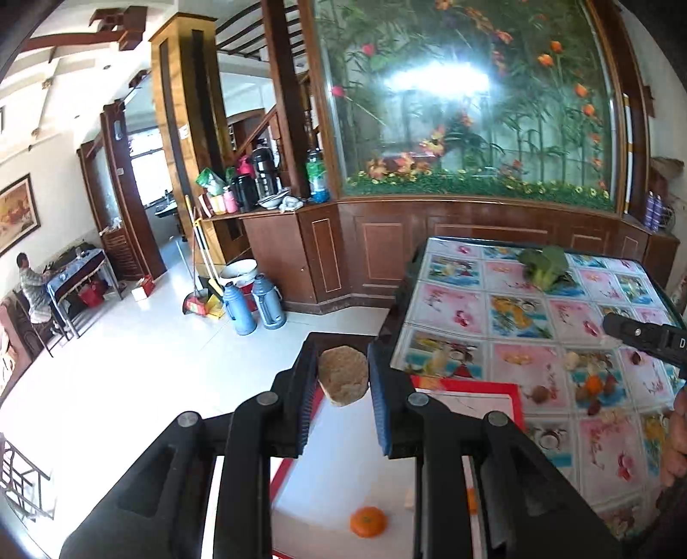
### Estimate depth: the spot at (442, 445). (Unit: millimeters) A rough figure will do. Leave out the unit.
54

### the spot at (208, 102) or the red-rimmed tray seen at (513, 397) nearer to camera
red-rimmed tray seen at (513, 397)

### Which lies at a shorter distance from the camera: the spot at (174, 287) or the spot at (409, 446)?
spot at (409, 446)

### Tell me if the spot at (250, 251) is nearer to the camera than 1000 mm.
no

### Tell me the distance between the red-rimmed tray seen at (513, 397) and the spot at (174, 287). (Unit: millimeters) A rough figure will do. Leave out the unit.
3059

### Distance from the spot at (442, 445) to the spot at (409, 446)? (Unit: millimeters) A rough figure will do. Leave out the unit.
11

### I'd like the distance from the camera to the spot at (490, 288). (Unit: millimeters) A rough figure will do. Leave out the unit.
505

